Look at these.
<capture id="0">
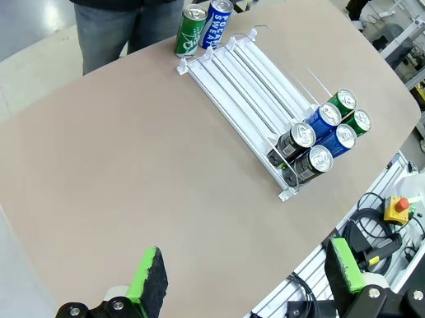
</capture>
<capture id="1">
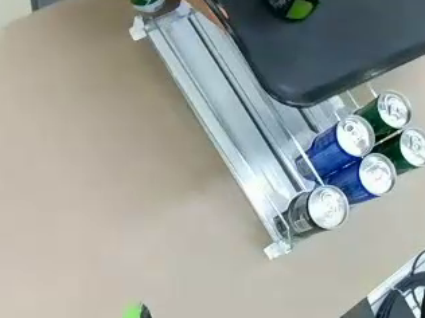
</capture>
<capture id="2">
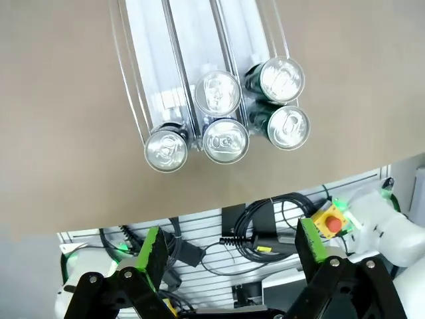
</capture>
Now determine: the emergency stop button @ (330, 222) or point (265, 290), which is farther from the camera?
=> point (265, 290)
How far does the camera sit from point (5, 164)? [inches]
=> 15.9
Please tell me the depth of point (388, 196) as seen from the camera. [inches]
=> 23.8
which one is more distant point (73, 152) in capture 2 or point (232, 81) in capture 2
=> point (73, 152) in capture 2
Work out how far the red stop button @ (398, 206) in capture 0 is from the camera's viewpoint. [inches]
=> 30.4
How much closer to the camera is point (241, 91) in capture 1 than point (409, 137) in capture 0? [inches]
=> 55.5
